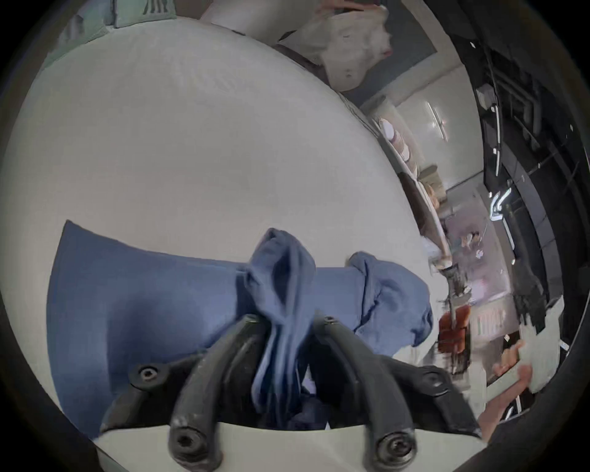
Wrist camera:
Prompt: Find the depth of point (x=429, y=195). (Unit: feet) Round it.
Response: 12

Prompt: Find the depth of point (x=326, y=131). (Unit: feet) Round it.
Response: 1

Prompt: Find the depth of point (x=432, y=226). (Unit: feet) Round it.
Response: 5

Prompt: Find the depth of point (x=394, y=159). (Unit: feet) Round it.
Response: 6

Prompt: Find the depth of point (x=394, y=105). (Unit: feet) Round it.
Response: 7

Prompt: For my depth test, please say which of point (x=355, y=240) and point (x=169, y=125) is the farther object.
Response: point (x=355, y=240)

